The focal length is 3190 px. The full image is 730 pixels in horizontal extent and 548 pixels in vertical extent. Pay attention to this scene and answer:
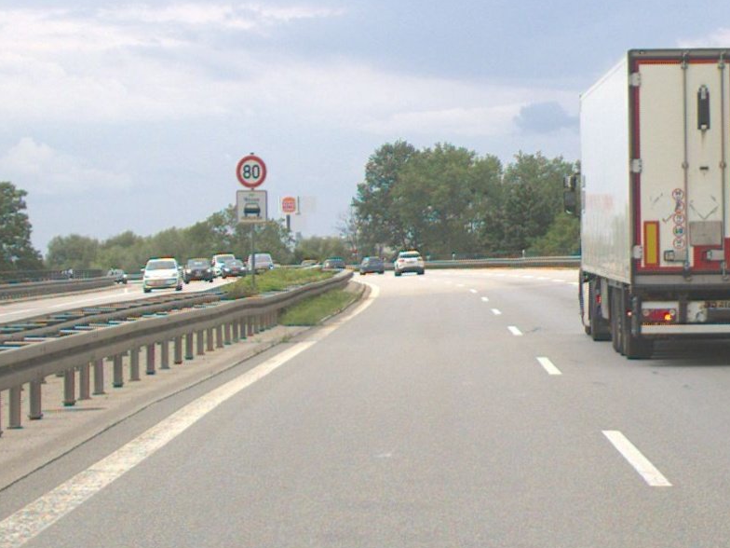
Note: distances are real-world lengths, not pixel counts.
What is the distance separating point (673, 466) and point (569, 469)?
853 millimetres

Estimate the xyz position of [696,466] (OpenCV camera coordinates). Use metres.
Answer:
(2.30, 1.33, 22.08)

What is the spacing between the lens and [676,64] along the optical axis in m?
38.5

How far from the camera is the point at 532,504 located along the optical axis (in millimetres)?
18853

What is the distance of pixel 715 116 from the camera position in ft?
127

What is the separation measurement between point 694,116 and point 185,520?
21.8 meters

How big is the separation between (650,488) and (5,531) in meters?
4.89

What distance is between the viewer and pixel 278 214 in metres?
72.2

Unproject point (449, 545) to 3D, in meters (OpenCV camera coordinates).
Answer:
(0.43, 1.38, 16.37)

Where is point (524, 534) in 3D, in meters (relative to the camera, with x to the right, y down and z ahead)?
(0.85, 1.37, 16.90)

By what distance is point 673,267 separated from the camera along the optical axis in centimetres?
3848

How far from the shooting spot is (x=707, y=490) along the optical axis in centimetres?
1980

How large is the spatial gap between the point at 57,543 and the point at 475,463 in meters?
6.42

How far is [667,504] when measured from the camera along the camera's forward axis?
61.9 feet

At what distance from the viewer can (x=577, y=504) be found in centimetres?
1888

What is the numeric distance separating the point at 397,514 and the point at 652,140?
21472mm

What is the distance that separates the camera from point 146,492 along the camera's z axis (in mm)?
19554
